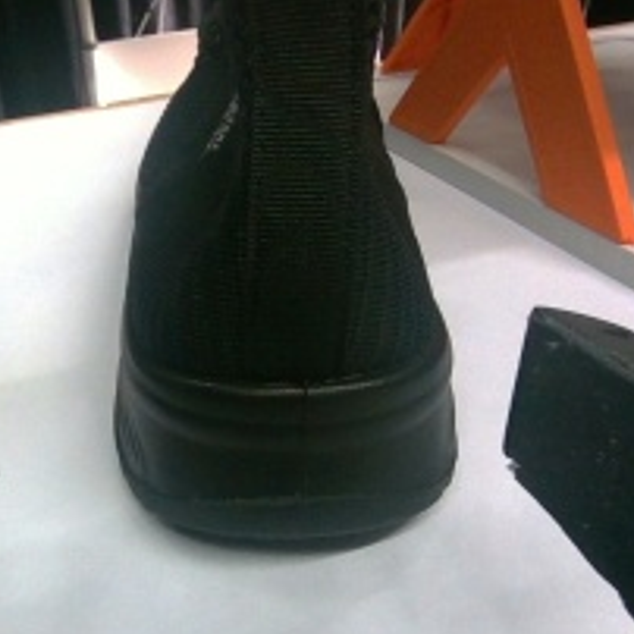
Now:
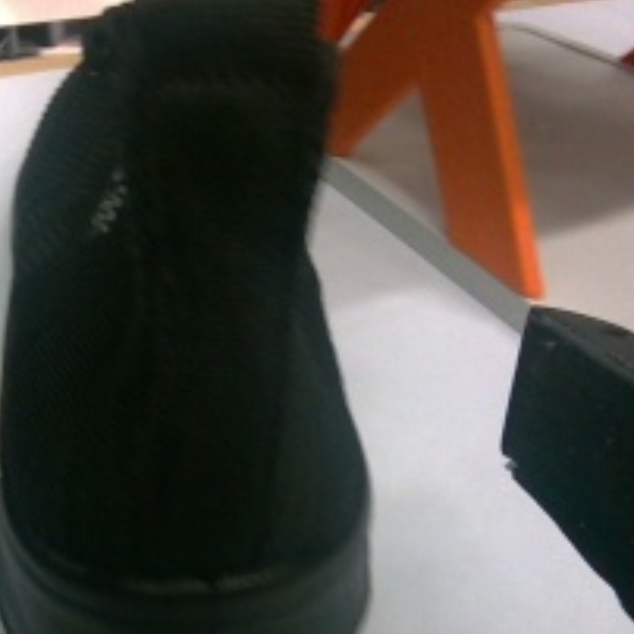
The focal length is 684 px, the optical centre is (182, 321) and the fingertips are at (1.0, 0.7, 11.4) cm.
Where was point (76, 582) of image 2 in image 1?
[189, 391]
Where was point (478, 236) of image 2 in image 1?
[574, 198]
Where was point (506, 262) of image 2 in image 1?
[603, 217]
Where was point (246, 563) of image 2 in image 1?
[331, 371]
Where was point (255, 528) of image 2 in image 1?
[337, 333]
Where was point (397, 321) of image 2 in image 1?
[491, 273]
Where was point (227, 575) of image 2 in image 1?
[314, 380]
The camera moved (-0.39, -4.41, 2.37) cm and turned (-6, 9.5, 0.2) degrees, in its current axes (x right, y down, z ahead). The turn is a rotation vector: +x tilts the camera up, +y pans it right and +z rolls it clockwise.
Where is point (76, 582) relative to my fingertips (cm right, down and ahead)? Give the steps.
Match in image 1: (189, 391)
Lens distortion: small
With the camera's turn undone = (189, 391) rotated by (6, -9.5, -0.2) degrees = (75, 320)
Disparity in y = 320 − 582 = -262 px
Pixels from centre = 320 − 321 = -1 px
Depth = (focal length × move down − pixels from centre × move ahead) ÷ disparity = (684 × (-4.41) − (-1) × 2.37) ÷ (-262) = (-3016.44 − (-2.37)) ÷ (-262) = -3014.07 ÷ (-262) = 11.5 cm
Right of the camera = (x − centre x) × depth ÷ focal length = (76 − 182) × 11.5 ÷ 684 = -1.8 cm
Down from the camera = (y − centre y) × depth ÷ focal length = (582 − 321) × 11.5 ÷ 684 = 4.4 cm
From the fingertips = (right, down, depth) − fingertips = (-1.8, 4.4, 11.5) − (1.0, 0.7, 11.4) = (-2.8, 3.7, 0.1) cm
Between the fingers? no
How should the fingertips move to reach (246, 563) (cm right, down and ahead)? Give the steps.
Match in image 1: (331, 371)
Lens distortion: small
With the camera's turn undone = (331, 371) rotated by (6, -9.5, -0.2) degrees = (215, 298)
Disparity in y = 298 − 563 = -265 px
Pixels from centre = 298 − 321 = -23 px
Depth = (focal length × move down − pixels from centre × move ahead) ÷ disparity = (684 × (-4.41) − (-23) × 2.37) ÷ (-265) = (-3016.44 − (-54.51)) ÷ (-265) = -2961.93 ÷ (-265) = 11.2 cm
Right of the camera = (x − centre x) × depth ÷ focal length = (246 − 182) × 11.2 ÷ 684 = 1.0 cm
Down from the camera = (y − centre y) × depth ÷ focal length = (563 − 321) × 11.2 ÷ 684 = 4.0 cm
From the fingertips = (right, down, depth) − fingertips = (1.0, 4.0, 11.2) − (1.0, 0.7, 11.4) = (0.0, 3.3, -0.2) cm
Between the fingers? no
